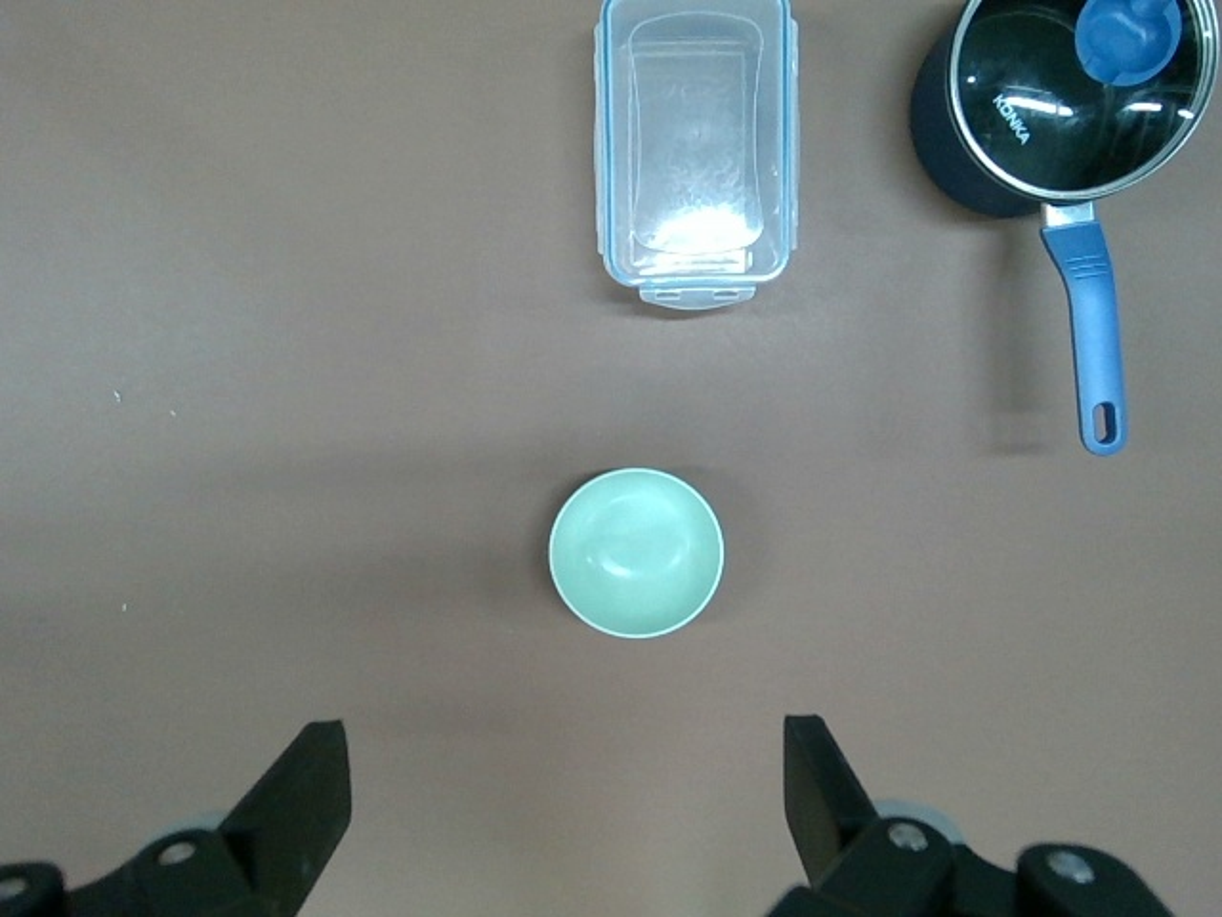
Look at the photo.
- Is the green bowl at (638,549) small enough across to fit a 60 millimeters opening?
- no
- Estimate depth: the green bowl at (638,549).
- 24 inches, roughly.
